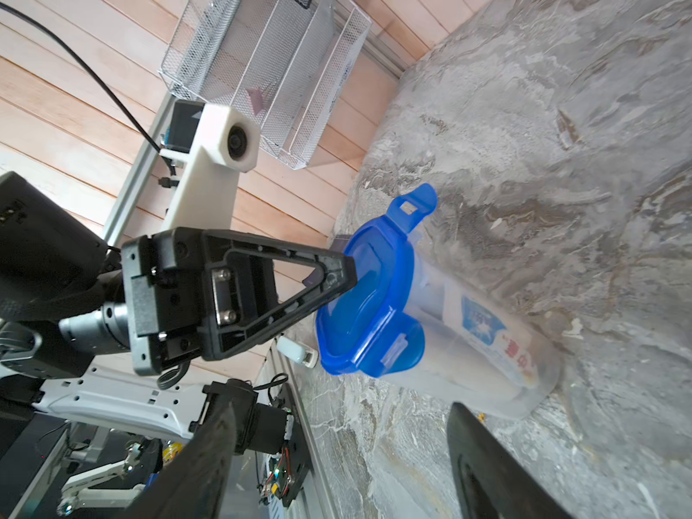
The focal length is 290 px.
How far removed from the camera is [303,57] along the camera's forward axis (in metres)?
0.644

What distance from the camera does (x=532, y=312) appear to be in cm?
22.2

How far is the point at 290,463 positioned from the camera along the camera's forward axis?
0.428 metres

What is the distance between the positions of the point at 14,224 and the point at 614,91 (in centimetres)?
40.5

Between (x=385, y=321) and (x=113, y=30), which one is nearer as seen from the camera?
(x=385, y=321)

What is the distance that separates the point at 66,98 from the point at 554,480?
895 millimetres

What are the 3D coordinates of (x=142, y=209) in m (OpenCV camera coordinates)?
(-0.455, -0.104, 0.643)

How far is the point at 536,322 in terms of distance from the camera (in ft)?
0.713

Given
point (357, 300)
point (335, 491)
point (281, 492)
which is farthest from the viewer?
point (281, 492)

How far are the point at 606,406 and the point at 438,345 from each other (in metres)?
0.107

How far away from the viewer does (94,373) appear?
14.82 inches

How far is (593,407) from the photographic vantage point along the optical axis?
0.171 m

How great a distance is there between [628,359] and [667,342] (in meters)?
0.019

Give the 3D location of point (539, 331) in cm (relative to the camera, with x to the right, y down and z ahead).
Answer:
(14.0, 4.9, 21.2)

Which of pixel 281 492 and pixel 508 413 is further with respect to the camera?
pixel 281 492

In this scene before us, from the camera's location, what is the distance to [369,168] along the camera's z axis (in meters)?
0.688

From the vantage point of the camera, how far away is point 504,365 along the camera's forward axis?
0.570ft

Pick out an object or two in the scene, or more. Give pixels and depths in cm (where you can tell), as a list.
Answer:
- clear container [497, 373]
- white labelled bottle [481, 325]: 16.7 cm
